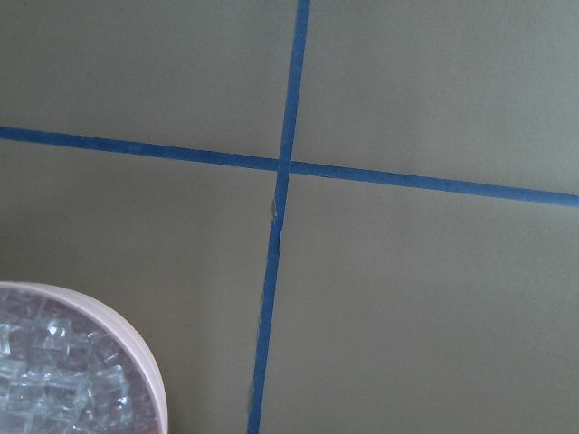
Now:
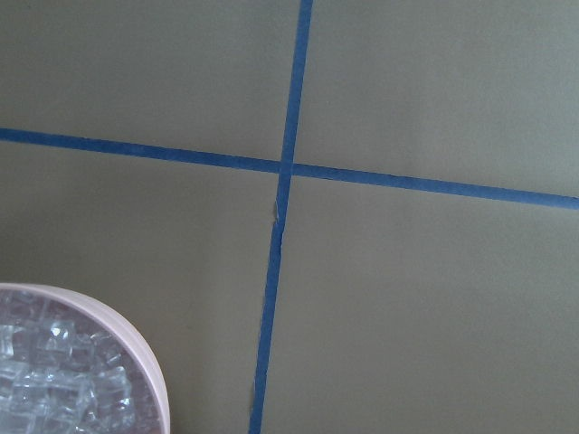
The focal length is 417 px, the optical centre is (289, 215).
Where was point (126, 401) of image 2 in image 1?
[123, 400]
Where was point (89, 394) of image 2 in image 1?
[86, 393]
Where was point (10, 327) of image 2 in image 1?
[7, 326]
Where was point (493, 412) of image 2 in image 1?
[493, 411]
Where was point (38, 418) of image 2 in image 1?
[35, 417]
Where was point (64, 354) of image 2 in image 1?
[61, 353]
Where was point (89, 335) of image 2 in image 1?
[86, 334]
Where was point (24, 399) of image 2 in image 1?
[22, 398]
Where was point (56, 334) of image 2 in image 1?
[53, 332]
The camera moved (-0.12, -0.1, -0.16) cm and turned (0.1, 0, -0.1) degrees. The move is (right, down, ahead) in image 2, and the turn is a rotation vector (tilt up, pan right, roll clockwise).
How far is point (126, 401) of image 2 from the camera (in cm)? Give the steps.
Same point in image 1: (123, 400)
Lens distortion: small
Without the rotation = (123, 400) rotated by (-0.1, 0, 0.1) degrees = (123, 401)
Parallax in x = 123 - 126 = -3 px, too small to triangulate
Depth ~ 27.7 cm
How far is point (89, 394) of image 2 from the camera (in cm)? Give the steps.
Same point in image 1: (86, 393)
Lens distortion: small
Without the rotation = (86, 393) rotated by (-0.1, 0, 0.1) degrees = (86, 394)
Parallax in x = 86 - 89 = -3 px, too small to triangulate
Depth ~ 27.6 cm
